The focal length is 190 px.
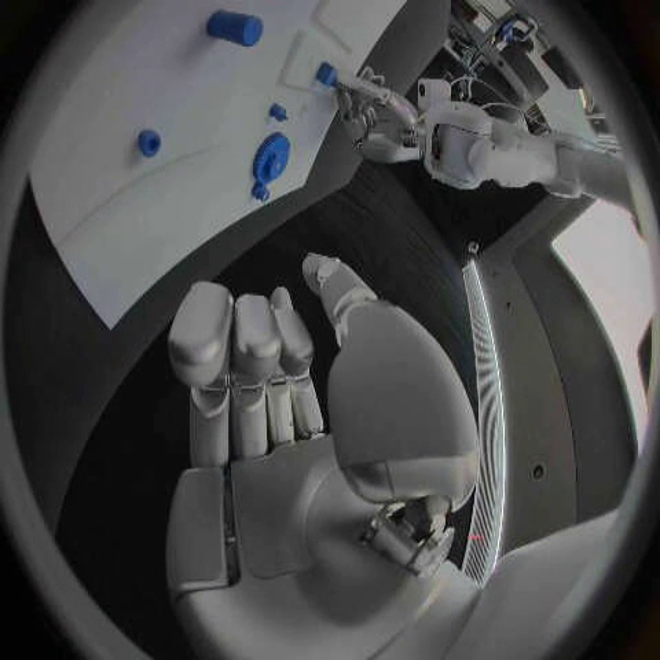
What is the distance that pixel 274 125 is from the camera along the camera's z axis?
0.162 metres

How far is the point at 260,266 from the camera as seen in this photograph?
2.505ft

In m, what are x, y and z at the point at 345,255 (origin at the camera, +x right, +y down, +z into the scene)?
(0.121, -0.342, 1.018)

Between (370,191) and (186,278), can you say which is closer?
(186,278)

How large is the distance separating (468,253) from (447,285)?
104.6 centimetres

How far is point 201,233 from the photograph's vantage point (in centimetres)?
18.4

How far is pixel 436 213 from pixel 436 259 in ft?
2.853

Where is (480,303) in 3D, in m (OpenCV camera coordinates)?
(1.743, -0.239, 1.629)

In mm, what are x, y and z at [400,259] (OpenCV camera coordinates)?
(583, -434, 1308)

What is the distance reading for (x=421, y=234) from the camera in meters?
1.749

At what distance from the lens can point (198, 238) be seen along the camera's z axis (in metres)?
0.185

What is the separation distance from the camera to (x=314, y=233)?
97.6 cm

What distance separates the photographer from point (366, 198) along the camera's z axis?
1.427 m

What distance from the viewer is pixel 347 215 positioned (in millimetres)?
1191

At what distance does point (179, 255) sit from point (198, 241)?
0.096 ft

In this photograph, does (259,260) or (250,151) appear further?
(259,260)

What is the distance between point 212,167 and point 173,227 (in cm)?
6.2

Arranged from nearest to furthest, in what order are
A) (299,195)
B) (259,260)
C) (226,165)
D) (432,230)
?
(226,165) → (299,195) → (259,260) → (432,230)

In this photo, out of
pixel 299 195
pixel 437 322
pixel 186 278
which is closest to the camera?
pixel 186 278

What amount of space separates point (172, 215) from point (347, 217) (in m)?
1.207

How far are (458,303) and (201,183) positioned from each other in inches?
83.71

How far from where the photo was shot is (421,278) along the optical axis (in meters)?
1.367

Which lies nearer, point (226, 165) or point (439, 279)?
point (226, 165)
